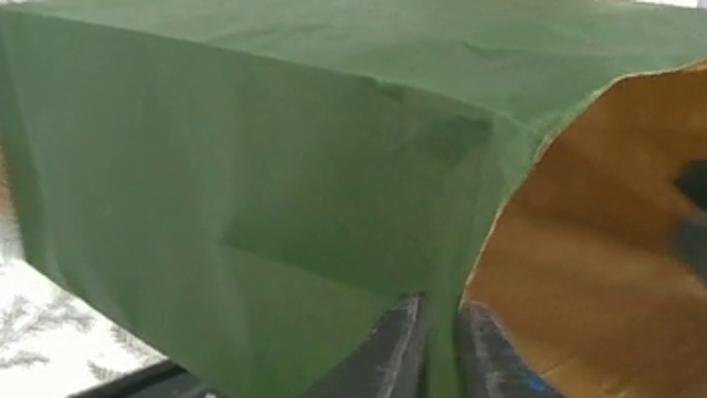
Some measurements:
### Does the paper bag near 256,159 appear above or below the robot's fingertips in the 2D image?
above

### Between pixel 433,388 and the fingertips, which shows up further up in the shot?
the fingertips

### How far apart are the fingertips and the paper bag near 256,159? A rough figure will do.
7 cm

